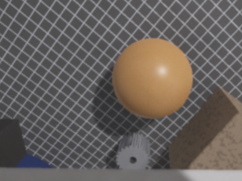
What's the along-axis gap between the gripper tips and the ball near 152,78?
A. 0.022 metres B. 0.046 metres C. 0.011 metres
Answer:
B
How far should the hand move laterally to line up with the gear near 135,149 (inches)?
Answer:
left 0.4 inches
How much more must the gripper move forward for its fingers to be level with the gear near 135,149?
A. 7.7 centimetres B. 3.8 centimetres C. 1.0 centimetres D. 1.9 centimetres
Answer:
A
